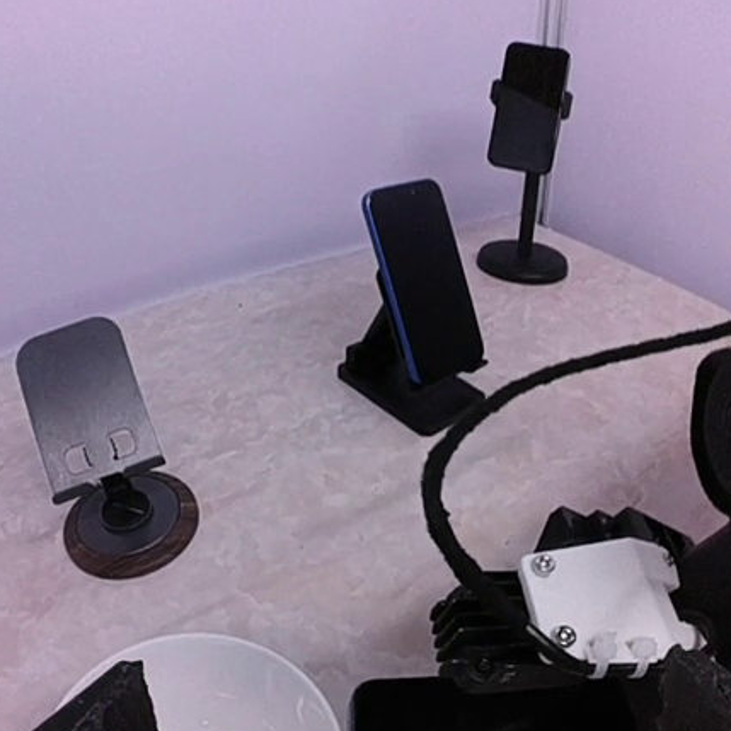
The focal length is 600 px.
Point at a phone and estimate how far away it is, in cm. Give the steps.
Pixel: (435, 321)
Endpoints: (398, 187), (449, 376)
Size in the image = √((449 - 398)² + (376 - 187)²) = 196 px
Actual size ≈ 14.3 cm
Distance = focal length · actual size / size in the image = 600 · 14.3 / 196 = 43.8 cm
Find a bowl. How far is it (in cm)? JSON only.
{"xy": [249, 726], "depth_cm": 21.9}
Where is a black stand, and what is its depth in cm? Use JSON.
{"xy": [374, 368], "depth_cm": 50.8}
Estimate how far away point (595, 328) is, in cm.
59.9
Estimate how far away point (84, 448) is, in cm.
30.9
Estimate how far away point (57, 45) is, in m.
0.444
